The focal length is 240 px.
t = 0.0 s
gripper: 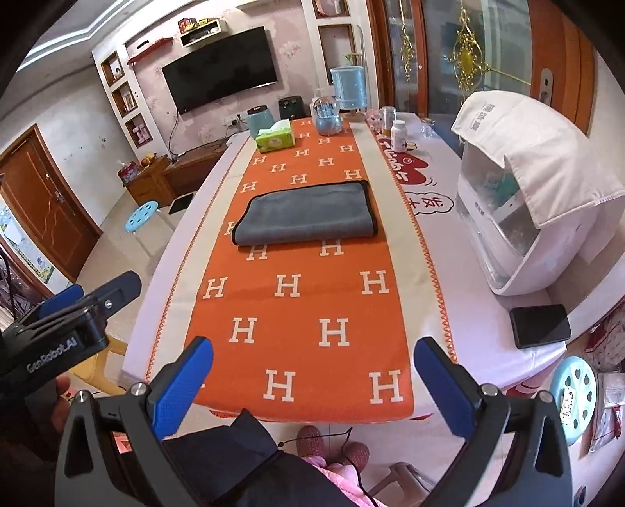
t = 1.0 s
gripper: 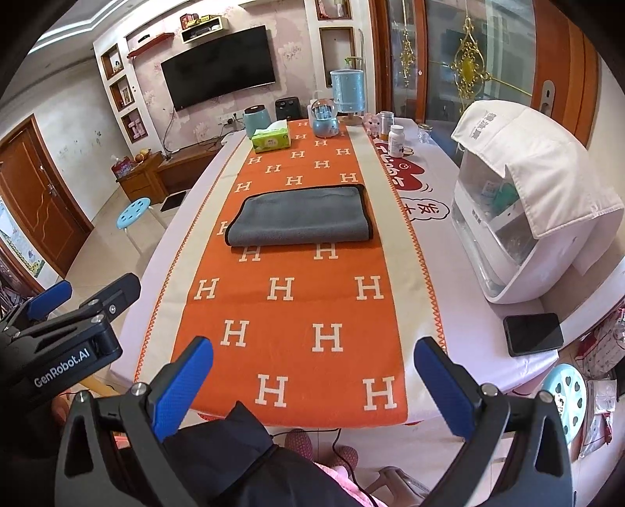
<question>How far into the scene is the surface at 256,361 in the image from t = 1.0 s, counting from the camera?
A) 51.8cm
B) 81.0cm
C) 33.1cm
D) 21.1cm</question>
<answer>C)</answer>
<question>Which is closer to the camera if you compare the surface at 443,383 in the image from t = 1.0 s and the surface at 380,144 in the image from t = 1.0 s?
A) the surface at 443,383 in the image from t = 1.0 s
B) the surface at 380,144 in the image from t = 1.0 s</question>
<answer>A)</answer>
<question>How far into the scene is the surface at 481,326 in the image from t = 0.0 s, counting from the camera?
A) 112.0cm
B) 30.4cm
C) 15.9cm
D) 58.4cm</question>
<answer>B)</answer>
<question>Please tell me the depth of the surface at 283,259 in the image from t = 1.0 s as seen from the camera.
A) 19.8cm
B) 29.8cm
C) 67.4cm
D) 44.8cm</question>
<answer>D)</answer>
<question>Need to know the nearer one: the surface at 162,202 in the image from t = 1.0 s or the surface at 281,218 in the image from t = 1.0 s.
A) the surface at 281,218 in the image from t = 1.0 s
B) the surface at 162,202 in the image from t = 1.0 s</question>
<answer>A)</answer>
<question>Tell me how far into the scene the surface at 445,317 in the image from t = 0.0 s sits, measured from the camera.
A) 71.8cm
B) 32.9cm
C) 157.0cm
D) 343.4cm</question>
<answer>B)</answer>
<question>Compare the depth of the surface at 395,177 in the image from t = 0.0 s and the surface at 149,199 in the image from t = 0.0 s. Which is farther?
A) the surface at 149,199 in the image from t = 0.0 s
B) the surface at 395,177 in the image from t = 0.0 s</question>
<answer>A)</answer>
